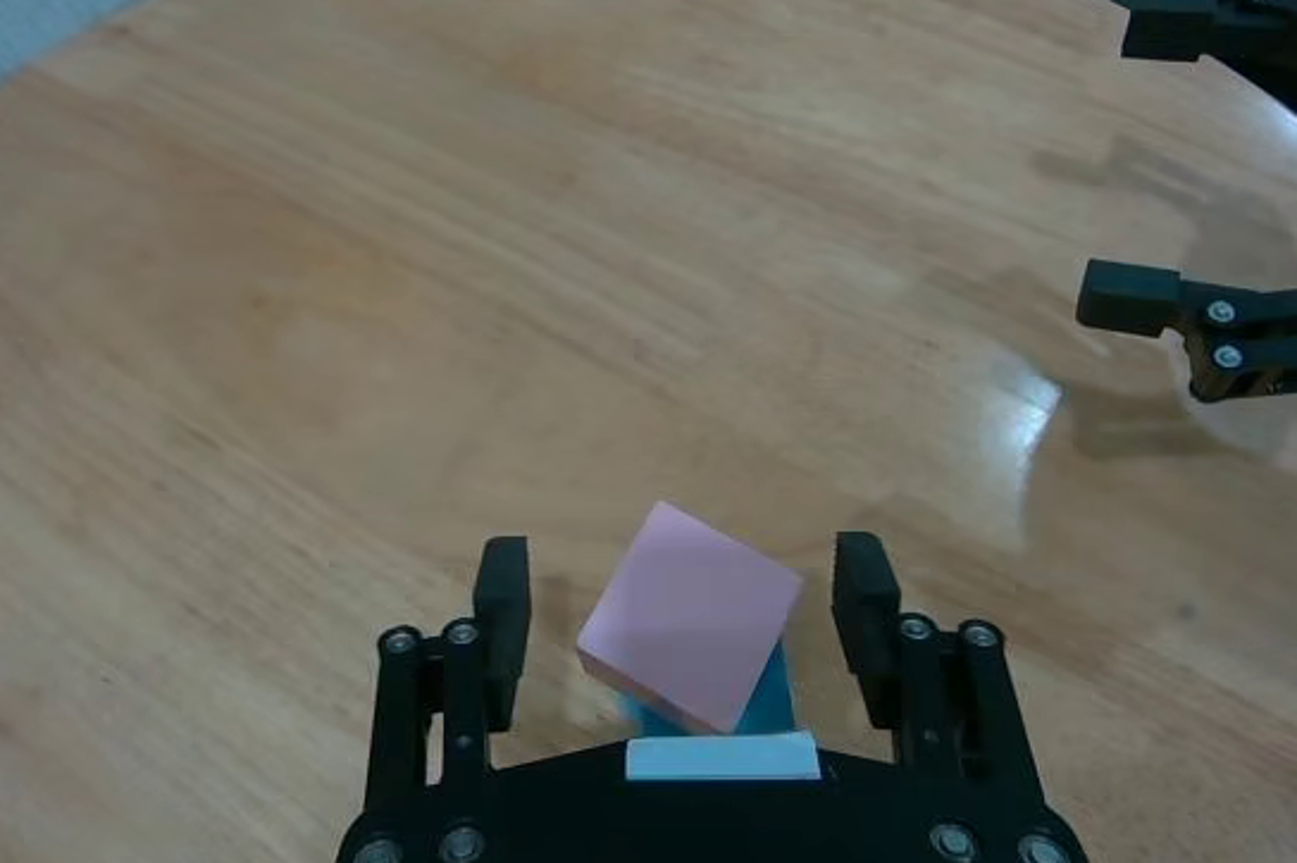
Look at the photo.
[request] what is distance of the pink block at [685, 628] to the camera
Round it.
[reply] 16 cm
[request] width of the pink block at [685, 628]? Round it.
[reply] 3 cm
